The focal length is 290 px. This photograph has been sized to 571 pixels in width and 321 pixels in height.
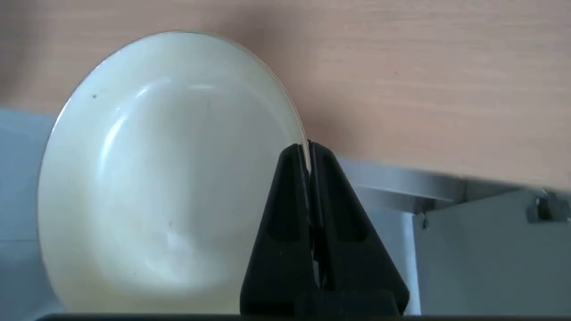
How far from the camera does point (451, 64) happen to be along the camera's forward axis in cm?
21.3

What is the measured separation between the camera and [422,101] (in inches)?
8.42

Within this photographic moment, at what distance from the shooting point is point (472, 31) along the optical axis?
214mm

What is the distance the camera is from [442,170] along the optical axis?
0.672 feet

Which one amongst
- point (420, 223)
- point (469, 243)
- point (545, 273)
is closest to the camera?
point (545, 273)

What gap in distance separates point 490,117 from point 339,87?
107 millimetres

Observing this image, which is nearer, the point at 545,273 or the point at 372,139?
the point at 372,139

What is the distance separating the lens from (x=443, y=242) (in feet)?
2.254

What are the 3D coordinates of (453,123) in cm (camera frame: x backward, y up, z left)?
(-20.7, 2.6, -12.1)

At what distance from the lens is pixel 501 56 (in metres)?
0.207

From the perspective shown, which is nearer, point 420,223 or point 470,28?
point 470,28

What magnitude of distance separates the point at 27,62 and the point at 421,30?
0.402 metres

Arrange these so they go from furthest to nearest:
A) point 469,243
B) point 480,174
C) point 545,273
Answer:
point 469,243 → point 545,273 → point 480,174

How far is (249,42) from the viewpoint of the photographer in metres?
0.252

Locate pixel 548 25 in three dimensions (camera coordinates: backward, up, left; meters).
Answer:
(-0.206, 0.096, -0.188)

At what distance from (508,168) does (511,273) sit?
0.360 m

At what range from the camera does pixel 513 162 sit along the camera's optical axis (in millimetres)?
195

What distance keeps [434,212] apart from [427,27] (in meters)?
0.642

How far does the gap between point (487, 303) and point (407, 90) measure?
0.500 meters

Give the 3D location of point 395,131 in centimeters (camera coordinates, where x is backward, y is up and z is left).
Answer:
(-21.6, 2.1, -8.3)

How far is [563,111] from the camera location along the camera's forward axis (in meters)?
0.193

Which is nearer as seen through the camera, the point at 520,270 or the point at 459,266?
the point at 520,270

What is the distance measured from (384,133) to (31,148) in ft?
2.186
